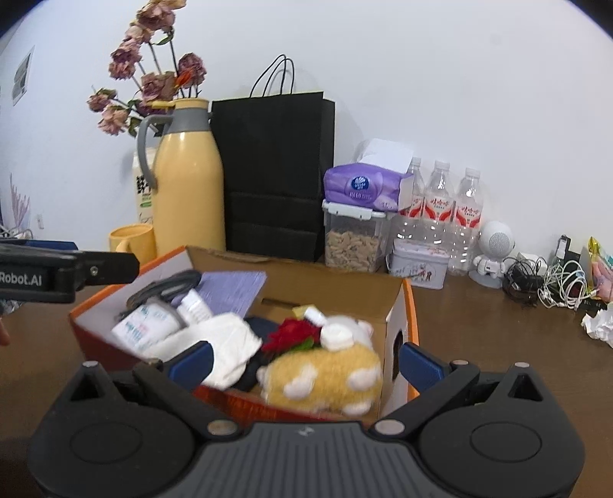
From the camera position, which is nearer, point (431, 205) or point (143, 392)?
point (143, 392)

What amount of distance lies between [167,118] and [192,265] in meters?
0.257

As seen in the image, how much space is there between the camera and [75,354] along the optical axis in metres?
0.259

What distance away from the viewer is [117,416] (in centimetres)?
5.0

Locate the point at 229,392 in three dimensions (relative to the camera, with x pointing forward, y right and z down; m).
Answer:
(0.168, -0.050, 0.074)

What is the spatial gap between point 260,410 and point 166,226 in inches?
15.56

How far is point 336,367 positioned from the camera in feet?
0.719

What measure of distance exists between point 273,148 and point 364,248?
251 mm

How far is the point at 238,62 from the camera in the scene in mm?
530

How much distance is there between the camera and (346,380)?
8.37 inches

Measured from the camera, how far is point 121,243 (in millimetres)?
422

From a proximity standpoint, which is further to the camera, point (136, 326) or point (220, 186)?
point (220, 186)

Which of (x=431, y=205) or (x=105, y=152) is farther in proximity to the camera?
(x=105, y=152)

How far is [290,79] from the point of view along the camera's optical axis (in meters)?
0.523

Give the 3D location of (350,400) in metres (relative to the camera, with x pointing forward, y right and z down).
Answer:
(0.210, 0.034, 0.098)

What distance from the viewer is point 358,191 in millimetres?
453

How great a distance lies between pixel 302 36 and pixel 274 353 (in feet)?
2.114

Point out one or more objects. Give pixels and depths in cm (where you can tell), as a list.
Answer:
- white round cap (336, 335): 23.6 cm
- open orange-edged cardboard box (402, 303)
